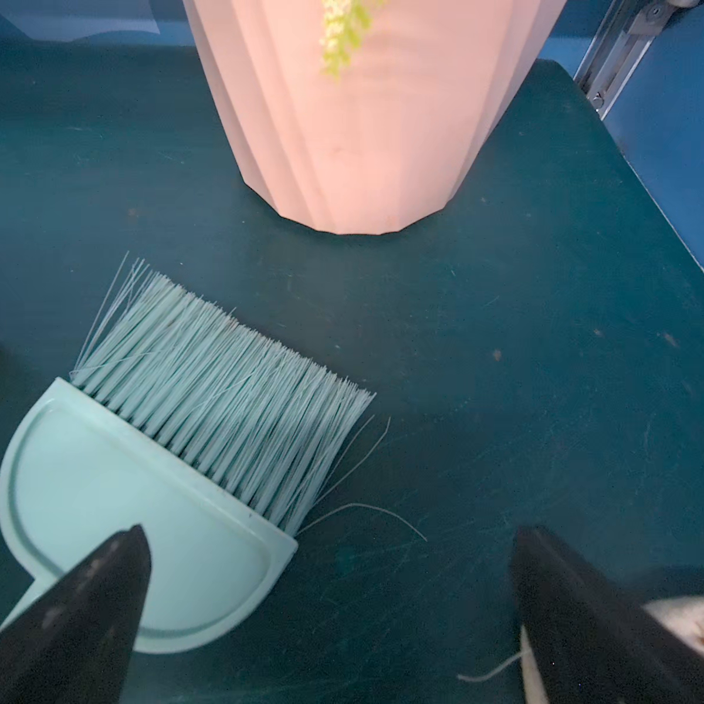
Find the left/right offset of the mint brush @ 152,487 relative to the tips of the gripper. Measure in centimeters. Left by 6.9 cm
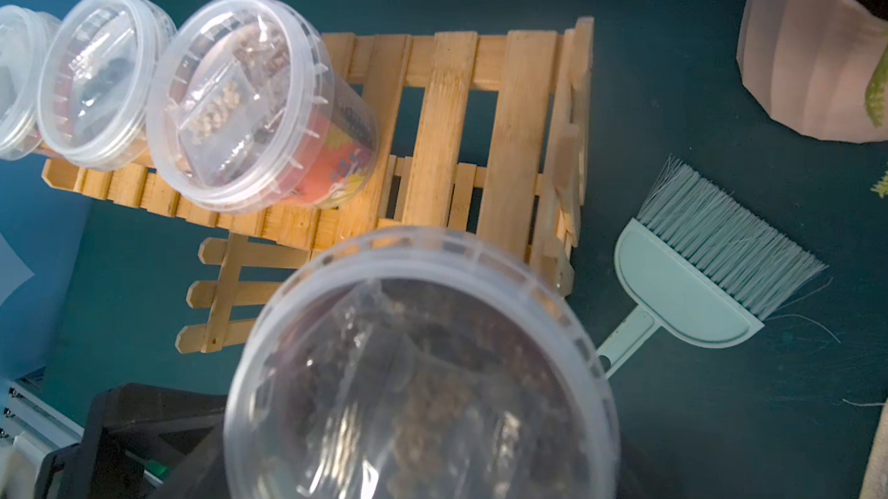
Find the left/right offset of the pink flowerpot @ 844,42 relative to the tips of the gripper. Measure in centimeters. Right by 24.1 cm
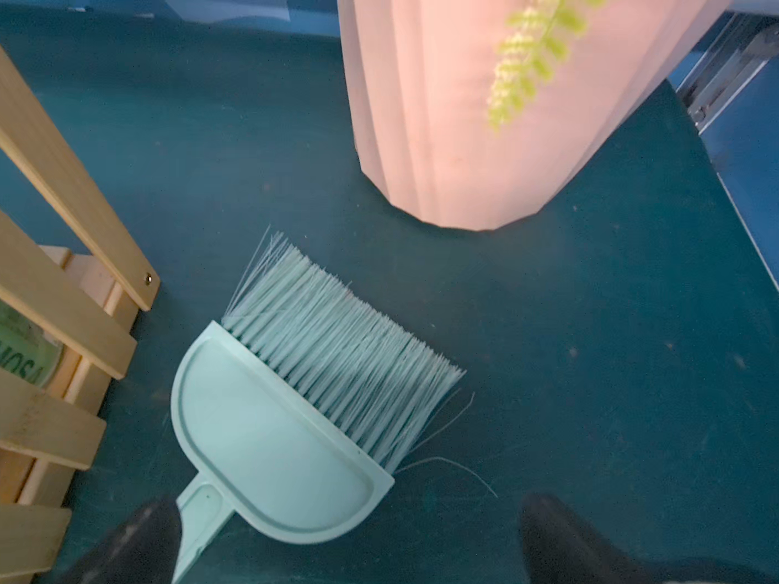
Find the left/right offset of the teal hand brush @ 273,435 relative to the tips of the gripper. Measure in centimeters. Left by 3.6 cm
